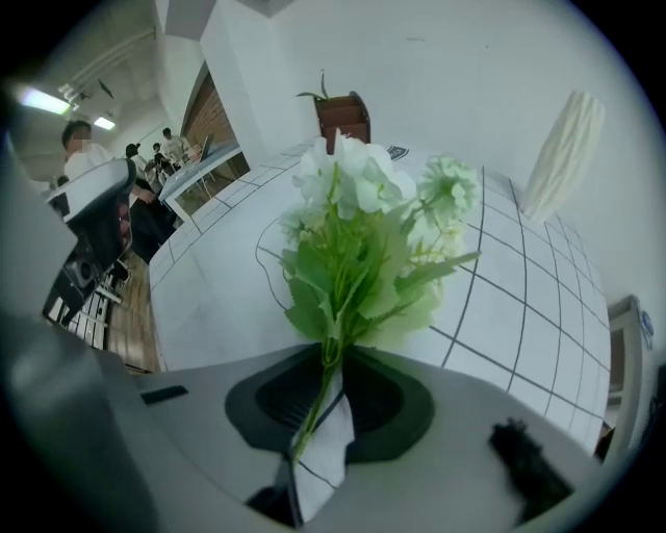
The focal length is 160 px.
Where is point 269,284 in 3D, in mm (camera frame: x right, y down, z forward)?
(-66, 19, 148)

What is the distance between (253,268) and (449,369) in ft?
0.667

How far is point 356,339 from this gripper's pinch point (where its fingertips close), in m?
0.022

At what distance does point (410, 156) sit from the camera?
26.5 cm

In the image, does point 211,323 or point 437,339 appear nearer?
point 437,339

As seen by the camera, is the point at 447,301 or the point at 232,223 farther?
the point at 232,223

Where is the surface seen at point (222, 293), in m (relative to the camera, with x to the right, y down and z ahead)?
(-0.126, 0.030, 0.151)

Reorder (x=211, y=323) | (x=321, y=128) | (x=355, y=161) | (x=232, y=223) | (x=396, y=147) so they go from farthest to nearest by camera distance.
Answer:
(x=396, y=147) > (x=321, y=128) > (x=232, y=223) > (x=211, y=323) > (x=355, y=161)

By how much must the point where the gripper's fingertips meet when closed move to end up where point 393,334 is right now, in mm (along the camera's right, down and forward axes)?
(50, -2, 0)

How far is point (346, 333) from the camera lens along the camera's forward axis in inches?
4.04

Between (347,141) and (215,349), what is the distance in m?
0.210

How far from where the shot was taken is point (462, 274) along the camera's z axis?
4.89 inches

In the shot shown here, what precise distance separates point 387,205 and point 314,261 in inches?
2.53

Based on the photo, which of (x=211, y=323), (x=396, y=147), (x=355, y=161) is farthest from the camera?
(x=396, y=147)

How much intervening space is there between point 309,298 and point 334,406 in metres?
0.079

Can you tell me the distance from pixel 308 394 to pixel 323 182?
0.139 m

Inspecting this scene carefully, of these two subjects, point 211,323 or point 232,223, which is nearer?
point 211,323

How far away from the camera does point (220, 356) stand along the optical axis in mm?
114

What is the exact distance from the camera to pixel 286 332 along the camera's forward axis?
12.1cm

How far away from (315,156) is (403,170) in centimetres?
20.7

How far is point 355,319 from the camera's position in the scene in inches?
4.07

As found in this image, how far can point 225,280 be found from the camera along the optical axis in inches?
6.27

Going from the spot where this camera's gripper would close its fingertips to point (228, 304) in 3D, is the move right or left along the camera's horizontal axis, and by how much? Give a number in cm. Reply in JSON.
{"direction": "left", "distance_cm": 10.4}

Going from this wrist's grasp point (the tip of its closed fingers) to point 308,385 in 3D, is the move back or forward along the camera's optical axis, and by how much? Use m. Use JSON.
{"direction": "back", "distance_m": 0.025}

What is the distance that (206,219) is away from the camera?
9.51 inches

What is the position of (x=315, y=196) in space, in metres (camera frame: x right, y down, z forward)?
(-0.014, -0.050, 0.106)

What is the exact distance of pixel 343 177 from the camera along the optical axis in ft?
0.323
